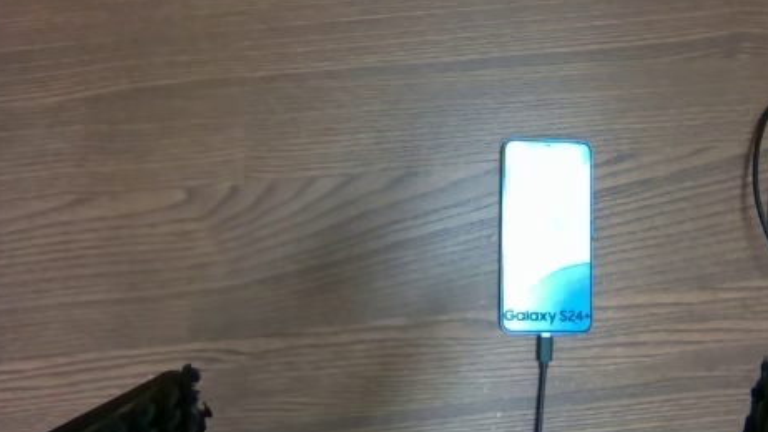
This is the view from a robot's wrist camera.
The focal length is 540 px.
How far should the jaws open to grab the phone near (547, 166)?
About 7.6 centimetres
